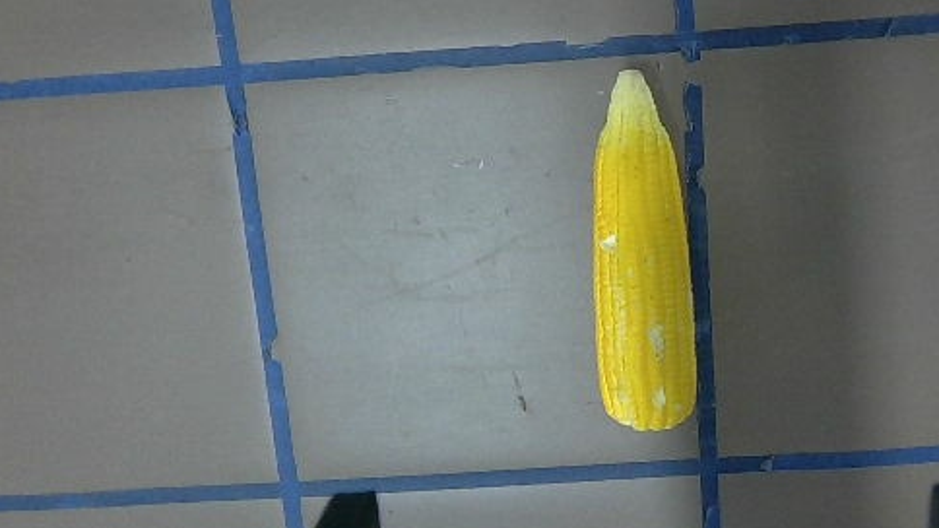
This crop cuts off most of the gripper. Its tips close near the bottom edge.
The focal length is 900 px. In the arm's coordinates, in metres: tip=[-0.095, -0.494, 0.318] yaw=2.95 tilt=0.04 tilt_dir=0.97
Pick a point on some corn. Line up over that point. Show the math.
Corn: at (643, 292)
Spot straight below the gripper: (615, 222)
Gap right in the picture ≈ 0.013 m
Gap up in the picture ≈ -0.035 m
Picture right, in the arm's axes = (cos(yaw), sin(yaw)) = (cos(2.95), sin(2.95)) = (-0.982, 0.190)
Picture up, in the arm's axes = (-sin(yaw), cos(yaw)) = (-0.190, -0.982)
Move = gap right × picture right + gap up × picture up = 0.013 × (-0.982, 0.190) + (-0.035) × (-0.190, -0.982) = (-0.006, 0.037) m
New position = tip + move = (-0.095, -0.494) + (-0.006, 0.037) = (-0.101, -0.457) m
Distance to move = √((-0.006)² + 0.037²) = 0.037 m
Lined up already (within 0.02 m)? 0.037 ≥ 0.02, so no
